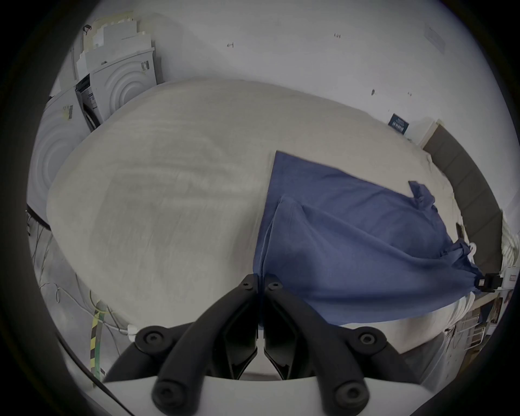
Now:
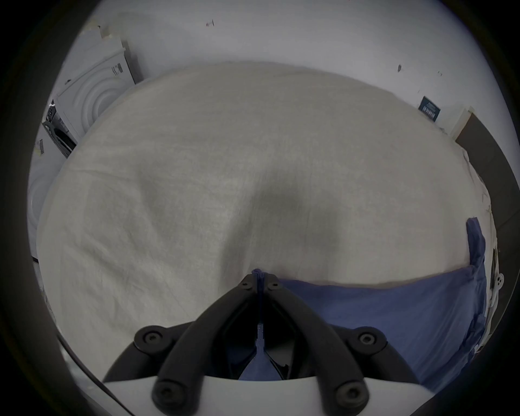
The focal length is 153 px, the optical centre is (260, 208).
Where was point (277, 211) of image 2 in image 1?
[282, 150]
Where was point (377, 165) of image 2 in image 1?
[330, 143]
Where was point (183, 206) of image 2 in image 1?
[242, 145]
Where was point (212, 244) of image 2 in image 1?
[257, 156]
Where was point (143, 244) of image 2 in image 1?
[220, 156]
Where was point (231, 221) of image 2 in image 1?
[264, 151]
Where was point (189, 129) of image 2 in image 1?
[235, 118]
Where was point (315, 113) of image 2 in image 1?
[300, 119]
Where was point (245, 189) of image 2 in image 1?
[269, 142]
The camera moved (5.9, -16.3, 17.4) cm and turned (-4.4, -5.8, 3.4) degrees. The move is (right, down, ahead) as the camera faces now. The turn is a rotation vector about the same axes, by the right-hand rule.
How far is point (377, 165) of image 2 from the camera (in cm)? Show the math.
Same point in image 1: (330, 143)
Lens distortion: too large to triangulate
Depth ≈ 16.9 cm
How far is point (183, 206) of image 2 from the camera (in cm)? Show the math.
Same point in image 1: (242, 145)
Lens distortion: too large to triangulate
Depth ≈ 14.2 cm
